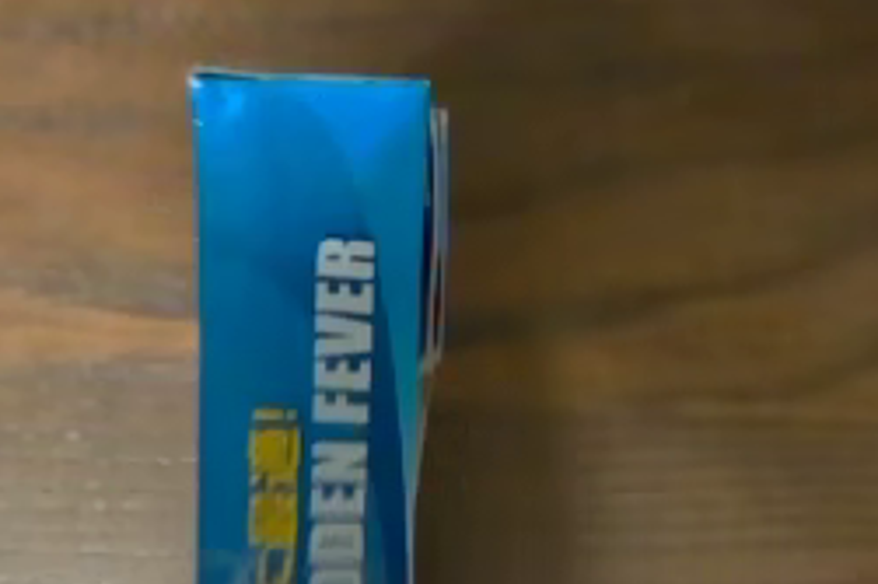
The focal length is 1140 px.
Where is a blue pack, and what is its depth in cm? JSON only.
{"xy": [320, 148], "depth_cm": 11.4}
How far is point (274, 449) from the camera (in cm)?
11.2
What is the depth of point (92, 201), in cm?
21.6
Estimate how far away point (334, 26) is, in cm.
21.5
